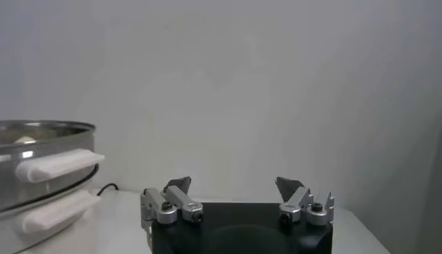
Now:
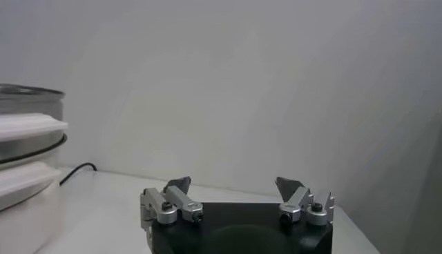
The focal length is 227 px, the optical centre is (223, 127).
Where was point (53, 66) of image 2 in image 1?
[75, 96]
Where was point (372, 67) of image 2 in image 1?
[369, 78]
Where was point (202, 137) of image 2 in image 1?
[215, 152]
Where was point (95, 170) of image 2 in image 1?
[117, 189]
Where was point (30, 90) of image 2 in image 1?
[65, 124]
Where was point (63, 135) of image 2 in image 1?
[95, 163]
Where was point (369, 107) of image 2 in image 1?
[370, 115]
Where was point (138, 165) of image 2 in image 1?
[157, 183]
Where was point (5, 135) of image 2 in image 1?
[62, 173]
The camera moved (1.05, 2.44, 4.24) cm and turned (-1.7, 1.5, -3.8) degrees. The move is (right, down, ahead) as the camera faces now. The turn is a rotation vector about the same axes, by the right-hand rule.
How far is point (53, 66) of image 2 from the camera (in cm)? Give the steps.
Match in image 1: (75, 96)
Lens distortion: small
Corrected for the turn = (75, 96) rotated by (1.7, -1.5, 3.8) degrees = (68, 78)
Shift in x = 68 - 53 = 15 px
Pixels from centre = 68 - 223 = -155 px
Depth = (focal length × move right - pixels from centre × move ahead) / shift = (227 × 1.05 - (-155) × 4.24) / 15 = (238.35 - (-657.2)) / 15 = 895.55 / 15 = 59.7 cm
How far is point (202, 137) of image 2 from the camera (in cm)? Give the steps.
Match in image 1: (215, 152)
Lens distortion: small
Corrected for the turn = (215, 152) rotated by (1.7, -1.5, 3.8) degrees = (208, 144)
Shift in y = 144 - 137 = 7 px, too small to triangulate
Estimated depth ≈ 56.8 cm
